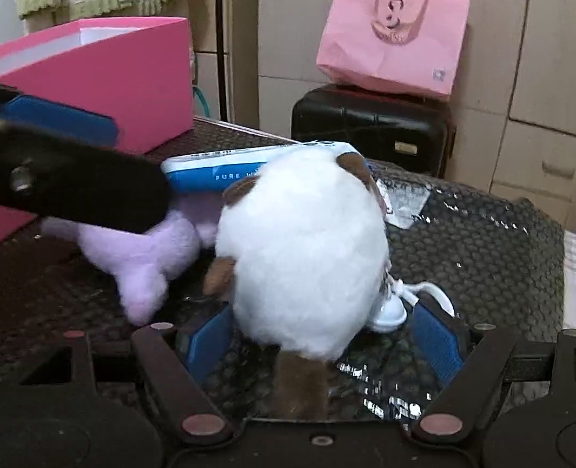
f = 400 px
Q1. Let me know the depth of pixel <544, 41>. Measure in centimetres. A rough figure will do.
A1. 74

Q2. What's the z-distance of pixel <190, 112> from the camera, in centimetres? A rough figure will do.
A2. 38

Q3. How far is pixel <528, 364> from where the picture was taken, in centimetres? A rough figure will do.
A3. 8

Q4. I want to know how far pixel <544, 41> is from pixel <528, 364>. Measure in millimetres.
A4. 986

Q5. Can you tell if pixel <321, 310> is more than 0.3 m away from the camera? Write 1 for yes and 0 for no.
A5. 0

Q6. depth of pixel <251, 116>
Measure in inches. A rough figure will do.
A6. 49

